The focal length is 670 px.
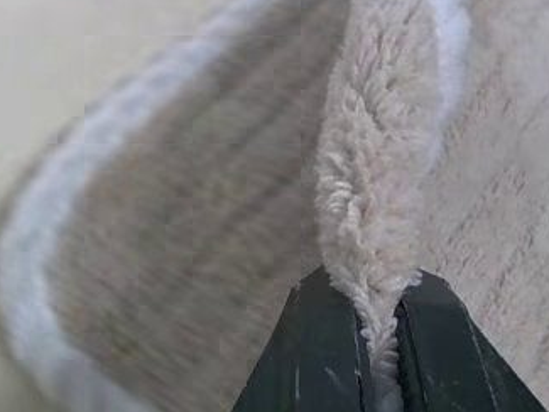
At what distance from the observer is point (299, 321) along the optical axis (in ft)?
0.24

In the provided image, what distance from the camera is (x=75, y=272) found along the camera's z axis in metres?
0.12

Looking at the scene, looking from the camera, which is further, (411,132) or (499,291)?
(499,291)

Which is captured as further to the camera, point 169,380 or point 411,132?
point 169,380

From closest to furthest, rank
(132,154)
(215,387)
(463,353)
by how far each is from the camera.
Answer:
(463,353)
(215,387)
(132,154)

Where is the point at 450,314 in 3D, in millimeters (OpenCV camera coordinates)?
(19, 12, 72)

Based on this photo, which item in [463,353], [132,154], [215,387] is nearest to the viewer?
[463,353]

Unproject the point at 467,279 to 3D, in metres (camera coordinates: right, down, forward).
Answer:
(0.033, 0.013, 0.114)

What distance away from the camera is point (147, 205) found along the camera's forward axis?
122 mm

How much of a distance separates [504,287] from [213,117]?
64 mm

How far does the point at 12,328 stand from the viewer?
0.11 metres

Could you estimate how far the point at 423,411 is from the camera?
0.206 feet

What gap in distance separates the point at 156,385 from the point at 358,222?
0.157 ft

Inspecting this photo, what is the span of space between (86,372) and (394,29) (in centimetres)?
7.1

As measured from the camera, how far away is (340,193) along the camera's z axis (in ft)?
0.26

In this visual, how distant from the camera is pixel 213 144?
0.13 metres

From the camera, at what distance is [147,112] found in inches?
5.31

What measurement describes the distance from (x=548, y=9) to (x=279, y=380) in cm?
12.2

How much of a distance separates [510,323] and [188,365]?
0.06 m

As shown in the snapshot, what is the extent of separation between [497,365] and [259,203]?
0.06 m

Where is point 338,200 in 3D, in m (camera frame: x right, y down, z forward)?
(0.008, -0.001, 0.079)

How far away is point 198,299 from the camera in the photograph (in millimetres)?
108

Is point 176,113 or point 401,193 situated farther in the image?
point 176,113
